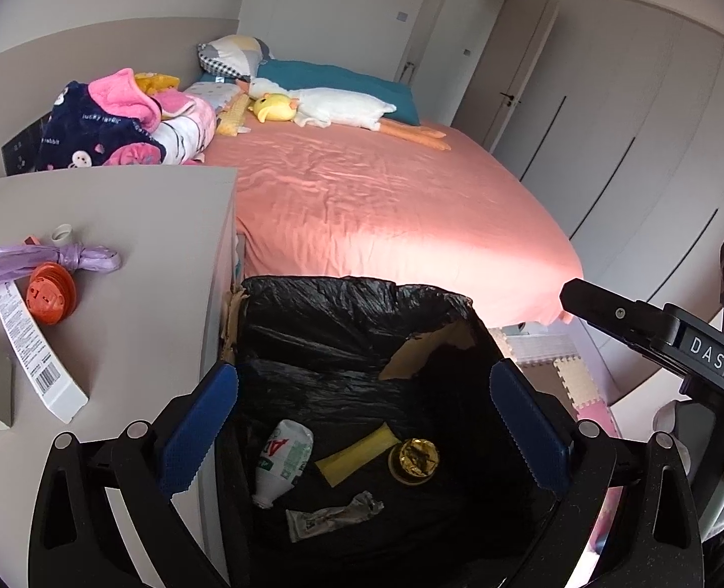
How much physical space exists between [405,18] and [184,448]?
3.236 meters

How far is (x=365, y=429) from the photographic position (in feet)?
1.532

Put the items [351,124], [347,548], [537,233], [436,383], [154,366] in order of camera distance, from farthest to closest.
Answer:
[351,124]
[537,233]
[436,383]
[347,548]
[154,366]

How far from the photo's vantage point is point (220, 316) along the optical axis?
288 millimetres

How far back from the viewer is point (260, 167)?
89.9cm

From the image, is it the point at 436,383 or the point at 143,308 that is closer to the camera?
the point at 143,308

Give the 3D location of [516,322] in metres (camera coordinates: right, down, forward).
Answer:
(0.723, 0.140, 1.333)

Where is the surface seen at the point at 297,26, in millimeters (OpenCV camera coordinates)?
(-563, -2281, 1885)

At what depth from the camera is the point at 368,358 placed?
497 millimetres

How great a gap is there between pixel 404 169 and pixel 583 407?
1.477 meters

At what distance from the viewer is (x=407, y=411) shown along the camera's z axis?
0.508 meters

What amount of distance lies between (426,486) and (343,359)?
9.75 inches

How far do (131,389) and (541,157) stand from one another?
8.910 feet

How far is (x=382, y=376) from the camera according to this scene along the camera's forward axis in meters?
0.539

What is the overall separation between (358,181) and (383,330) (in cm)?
73.5

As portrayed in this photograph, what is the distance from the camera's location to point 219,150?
2.988ft

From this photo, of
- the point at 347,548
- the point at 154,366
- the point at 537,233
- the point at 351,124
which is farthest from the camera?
the point at 351,124

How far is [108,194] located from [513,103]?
2.802 metres

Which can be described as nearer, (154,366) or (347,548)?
(154,366)

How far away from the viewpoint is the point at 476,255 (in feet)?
3.192

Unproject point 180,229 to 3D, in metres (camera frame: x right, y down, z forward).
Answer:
(-0.169, -0.058, 0.249)

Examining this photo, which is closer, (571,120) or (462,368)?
(462,368)

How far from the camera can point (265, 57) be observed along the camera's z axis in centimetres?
151.1
